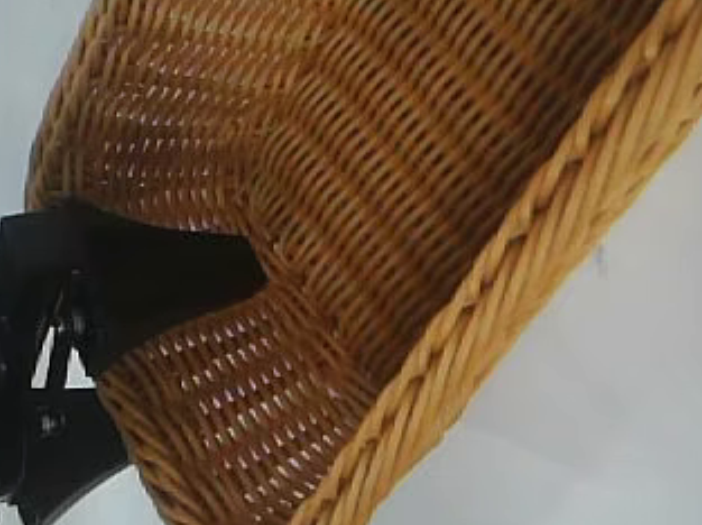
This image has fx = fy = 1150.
The estimated depth of the spot at column 566, row 86 from the camera is 12.7 inches.
Measured from the camera, the spot at column 647, row 250 is 12.2 inches away.
Along the camera's viewing axis, the spot at column 173, row 470 is 13.9 inches out.
From the lens, the spot at column 613, row 521 is about 12.8 inches away.
